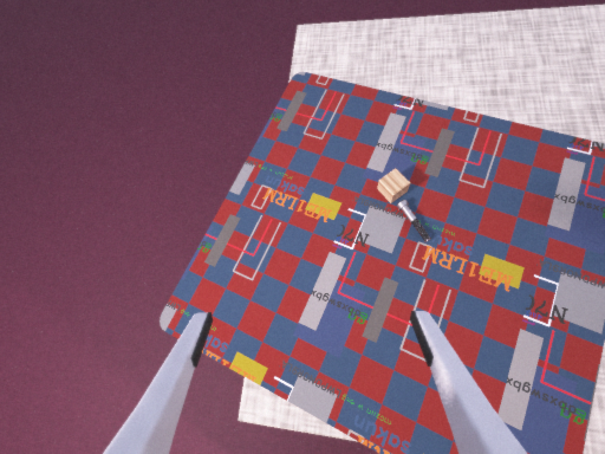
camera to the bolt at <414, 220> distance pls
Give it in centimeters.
34.3 cm
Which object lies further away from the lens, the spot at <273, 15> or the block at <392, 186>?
The spot at <273, 15>
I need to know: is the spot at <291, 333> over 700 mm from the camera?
No
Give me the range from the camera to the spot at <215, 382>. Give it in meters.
0.910 m
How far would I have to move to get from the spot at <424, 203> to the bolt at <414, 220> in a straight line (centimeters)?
2.9 cm
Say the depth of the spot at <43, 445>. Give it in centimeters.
92.8 cm
